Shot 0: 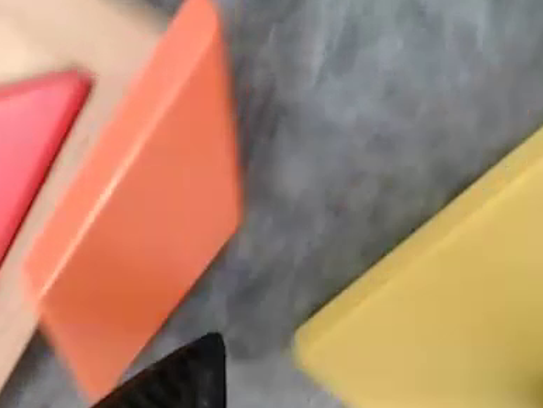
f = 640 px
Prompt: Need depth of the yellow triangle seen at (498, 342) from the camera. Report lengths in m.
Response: Roughly 0.110 meters.

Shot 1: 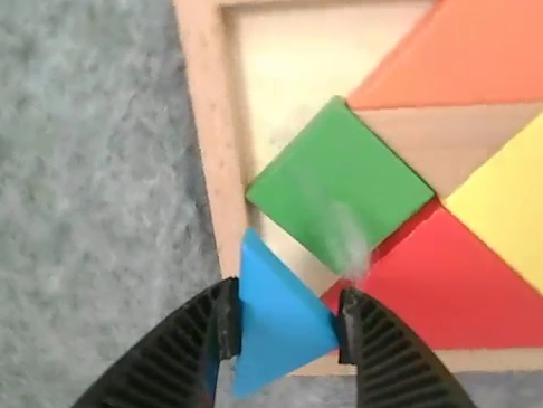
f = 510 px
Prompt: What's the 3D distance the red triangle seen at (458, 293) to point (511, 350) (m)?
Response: 0.029 meters or so.

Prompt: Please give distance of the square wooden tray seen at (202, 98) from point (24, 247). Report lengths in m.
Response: About 0.075 meters apart.

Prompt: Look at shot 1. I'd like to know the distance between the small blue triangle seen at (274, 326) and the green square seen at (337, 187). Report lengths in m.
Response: Just about 0.040 meters.

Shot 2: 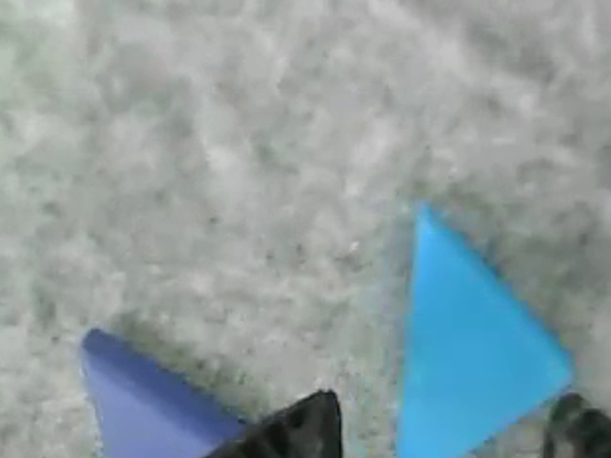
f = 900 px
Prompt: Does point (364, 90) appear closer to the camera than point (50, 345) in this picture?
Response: Yes

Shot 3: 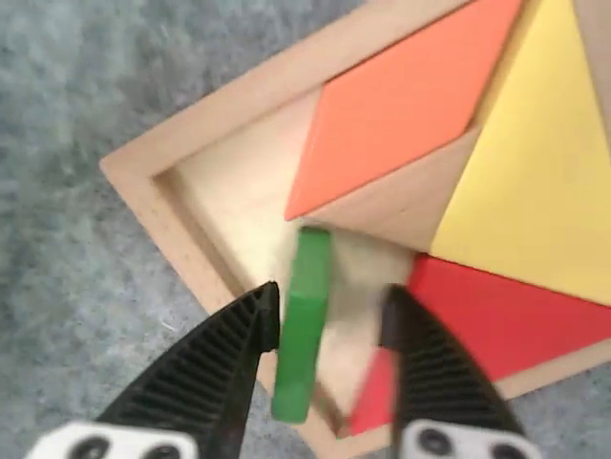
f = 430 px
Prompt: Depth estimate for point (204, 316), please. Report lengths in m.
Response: 0.136 meters or so.

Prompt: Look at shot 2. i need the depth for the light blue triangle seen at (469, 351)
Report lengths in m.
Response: Approximately 0.129 meters.

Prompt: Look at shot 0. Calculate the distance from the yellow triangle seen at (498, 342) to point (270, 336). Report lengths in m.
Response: 0.040 meters

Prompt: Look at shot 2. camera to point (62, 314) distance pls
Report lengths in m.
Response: About 0.139 meters from the camera.

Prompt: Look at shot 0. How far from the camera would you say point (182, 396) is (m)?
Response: That's 0.102 meters.

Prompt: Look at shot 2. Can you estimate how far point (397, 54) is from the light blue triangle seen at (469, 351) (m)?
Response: I get 0.043 meters.

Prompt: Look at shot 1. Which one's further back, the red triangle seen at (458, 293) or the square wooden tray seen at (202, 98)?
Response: The red triangle, I'd say.

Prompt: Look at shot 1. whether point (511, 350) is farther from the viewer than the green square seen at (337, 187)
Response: Yes

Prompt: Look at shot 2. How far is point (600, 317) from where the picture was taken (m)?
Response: It's 0.130 meters away.

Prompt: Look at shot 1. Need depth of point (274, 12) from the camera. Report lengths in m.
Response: Somewhere near 0.124 meters.

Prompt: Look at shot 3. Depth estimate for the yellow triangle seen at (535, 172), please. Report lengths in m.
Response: Close to 0.107 meters.

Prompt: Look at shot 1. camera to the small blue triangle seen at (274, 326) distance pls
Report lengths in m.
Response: Looks like 0.125 meters.

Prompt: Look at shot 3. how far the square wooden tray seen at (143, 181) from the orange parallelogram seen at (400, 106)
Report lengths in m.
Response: ~0.069 meters

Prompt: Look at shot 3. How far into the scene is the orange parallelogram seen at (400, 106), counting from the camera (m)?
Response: Estimated at 0.104 meters.

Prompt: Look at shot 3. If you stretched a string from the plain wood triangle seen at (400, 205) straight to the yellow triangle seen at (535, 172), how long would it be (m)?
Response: 0.033 meters

